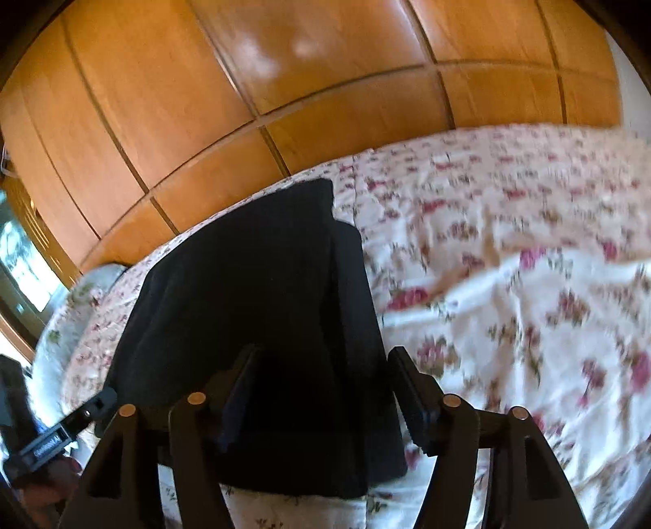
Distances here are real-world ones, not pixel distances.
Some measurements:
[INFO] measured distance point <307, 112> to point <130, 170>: 0.516 m
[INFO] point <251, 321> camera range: 0.142 m
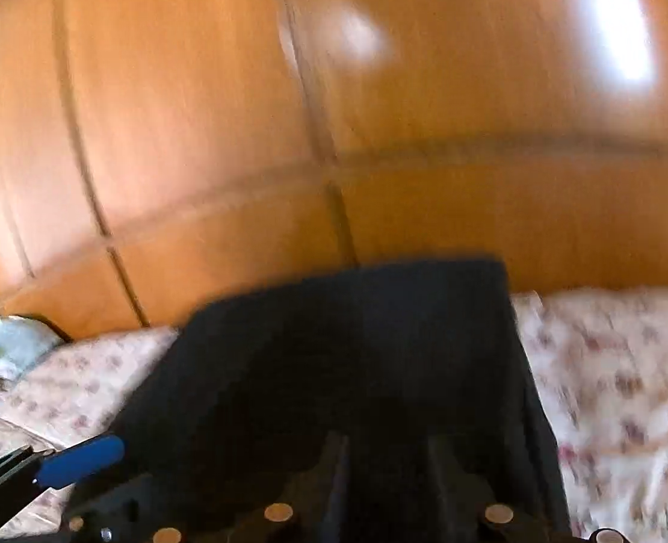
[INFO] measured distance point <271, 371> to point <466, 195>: 0.248 m
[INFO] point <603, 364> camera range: 0.213 m
